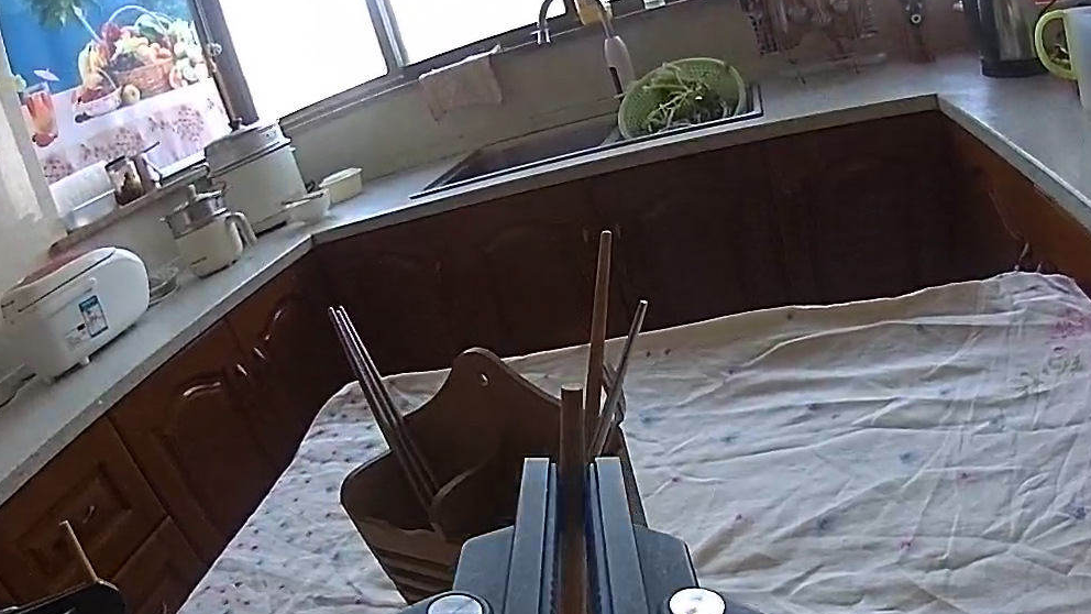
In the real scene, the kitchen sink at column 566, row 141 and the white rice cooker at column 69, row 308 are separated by 1245 mm, point to point.
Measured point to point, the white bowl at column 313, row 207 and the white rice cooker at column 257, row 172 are 244 mm apart.
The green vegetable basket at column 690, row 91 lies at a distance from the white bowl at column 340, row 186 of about 995 mm.
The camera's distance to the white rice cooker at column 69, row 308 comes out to 1122 mm.
